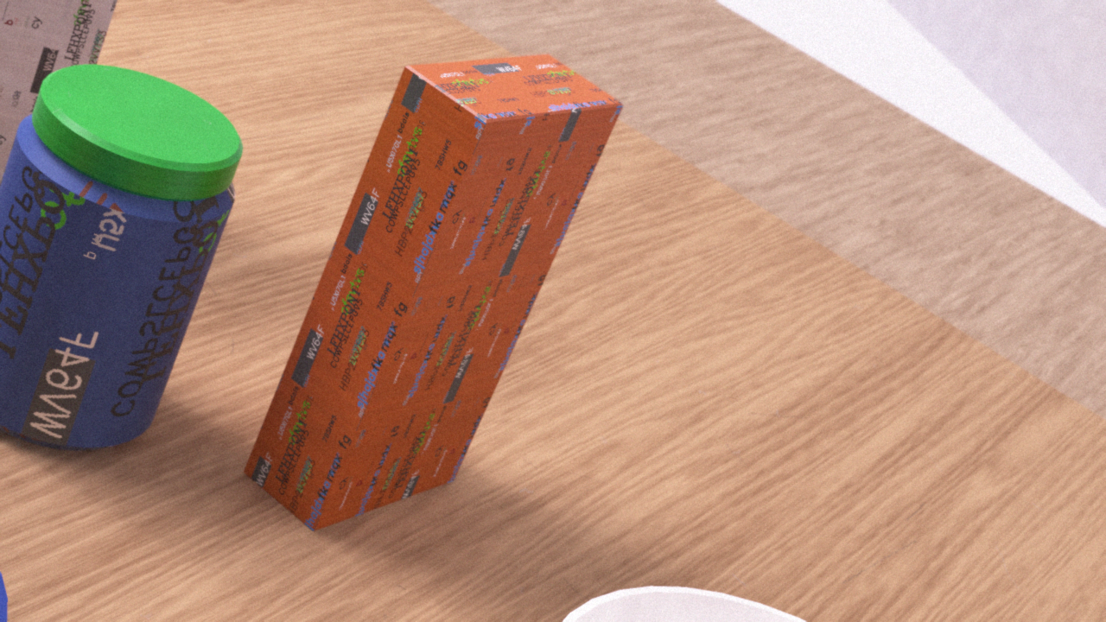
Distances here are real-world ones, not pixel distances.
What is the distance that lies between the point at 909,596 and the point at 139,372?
355mm

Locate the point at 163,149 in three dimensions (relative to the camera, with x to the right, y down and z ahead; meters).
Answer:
(-0.130, -0.054, 0.681)

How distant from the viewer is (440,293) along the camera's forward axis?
714 mm

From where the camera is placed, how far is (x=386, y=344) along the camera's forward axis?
709mm

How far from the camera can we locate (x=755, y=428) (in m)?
0.961

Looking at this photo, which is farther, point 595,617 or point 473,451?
point 473,451

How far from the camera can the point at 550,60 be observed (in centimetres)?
75.0

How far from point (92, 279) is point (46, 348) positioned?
0.032 metres

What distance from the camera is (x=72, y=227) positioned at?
67.9cm

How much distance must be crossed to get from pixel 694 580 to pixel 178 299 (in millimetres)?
244

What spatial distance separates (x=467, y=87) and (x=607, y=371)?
0.939 ft

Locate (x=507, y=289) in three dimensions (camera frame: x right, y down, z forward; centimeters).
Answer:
(-1.7, -0.8, 75.2)

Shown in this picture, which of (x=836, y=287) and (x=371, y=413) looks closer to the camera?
(x=371, y=413)

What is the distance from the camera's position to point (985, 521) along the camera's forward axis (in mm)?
973

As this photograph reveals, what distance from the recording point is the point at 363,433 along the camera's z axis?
728mm

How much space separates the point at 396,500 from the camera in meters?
0.781

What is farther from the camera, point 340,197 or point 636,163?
point 636,163

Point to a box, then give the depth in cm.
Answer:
(429,282), 70.3 cm
